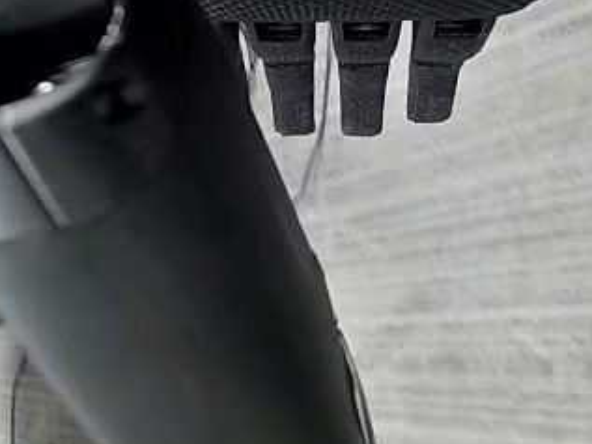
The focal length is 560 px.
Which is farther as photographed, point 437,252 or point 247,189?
point 437,252

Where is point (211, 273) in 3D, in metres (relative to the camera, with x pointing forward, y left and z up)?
(0.057, 0.008, -0.005)

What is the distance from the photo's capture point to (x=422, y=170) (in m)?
0.75

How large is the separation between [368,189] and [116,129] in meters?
0.78

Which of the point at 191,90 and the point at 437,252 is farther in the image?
the point at 437,252

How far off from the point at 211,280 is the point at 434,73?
0.11m

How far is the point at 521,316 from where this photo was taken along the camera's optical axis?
66.2 centimetres

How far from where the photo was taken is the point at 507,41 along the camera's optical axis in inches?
25.41

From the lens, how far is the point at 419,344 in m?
0.77

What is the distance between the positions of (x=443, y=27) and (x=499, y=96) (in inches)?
23.30

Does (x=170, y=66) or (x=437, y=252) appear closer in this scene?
(x=170, y=66)

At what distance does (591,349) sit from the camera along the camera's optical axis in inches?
23.98

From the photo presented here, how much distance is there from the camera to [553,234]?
62.6cm

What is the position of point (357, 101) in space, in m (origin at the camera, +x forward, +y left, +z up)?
(0.166, -0.018, 0.036)

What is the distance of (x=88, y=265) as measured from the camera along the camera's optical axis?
5.3 cm

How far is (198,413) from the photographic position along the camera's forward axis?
6.3cm

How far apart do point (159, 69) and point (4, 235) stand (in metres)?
0.02

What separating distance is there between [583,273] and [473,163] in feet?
0.59

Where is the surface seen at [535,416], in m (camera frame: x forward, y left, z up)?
(0.660, -0.277, -0.225)

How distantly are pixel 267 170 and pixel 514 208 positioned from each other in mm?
647

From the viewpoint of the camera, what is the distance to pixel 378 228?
811mm
